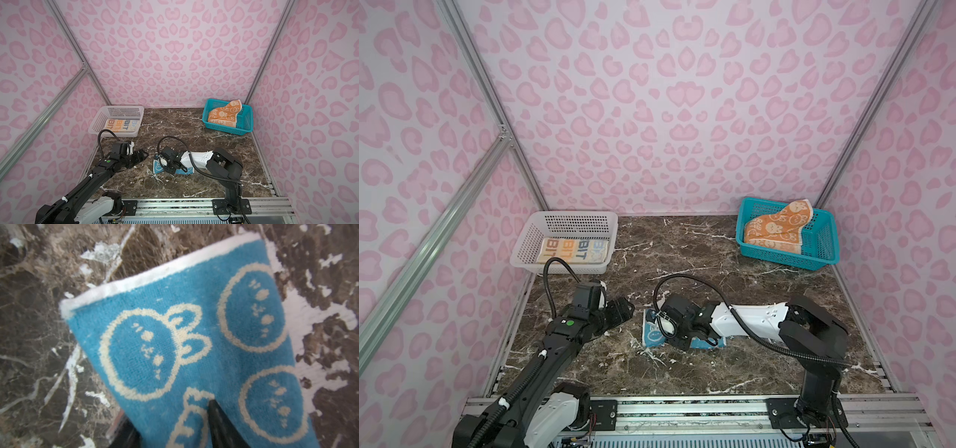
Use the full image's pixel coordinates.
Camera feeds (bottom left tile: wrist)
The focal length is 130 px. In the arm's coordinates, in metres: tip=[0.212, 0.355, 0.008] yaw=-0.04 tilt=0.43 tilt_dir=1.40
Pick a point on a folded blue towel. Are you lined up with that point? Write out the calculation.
Folded blue towel: pixel (194, 340)
Spot straight below the gripper: (177, 407)
Error right in the picture ≈ 0.010 m
Error up in the picture ≈ 0.048 m
Picture right, in the arm's axes = (cos(yaw), sin(yaw)) = (cos(-0.04), sin(-0.04)) = (0.999, -0.040)
Picture up, in the arm's axes = (-sin(yaw), cos(yaw)) = (0.040, 0.999)
Move = error right * picture right + error up * picture up = 0.010 * (0.999, -0.040) + 0.048 * (0.040, 0.999) = (0.012, 0.048) m
Goal = tip + move = (0.212, 0.355) + (0.012, 0.048) = (0.224, 0.403) m
Length of the move = sqrt(0.012^2 + 0.048^2) = 0.049 m
Lined up (within 0.02 m)? 0.049 >= 0.02, so no
